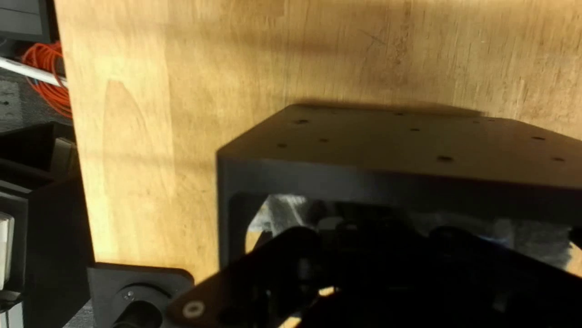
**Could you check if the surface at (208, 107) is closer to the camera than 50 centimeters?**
Yes.

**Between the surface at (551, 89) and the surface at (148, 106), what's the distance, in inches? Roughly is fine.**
10 inches.

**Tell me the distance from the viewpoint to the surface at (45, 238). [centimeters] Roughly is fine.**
80 centimeters.

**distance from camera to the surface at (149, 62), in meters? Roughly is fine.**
0.22 meters.

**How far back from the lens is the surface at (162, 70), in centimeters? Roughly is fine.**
22 centimeters.

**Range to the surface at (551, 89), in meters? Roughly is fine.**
0.21 meters.

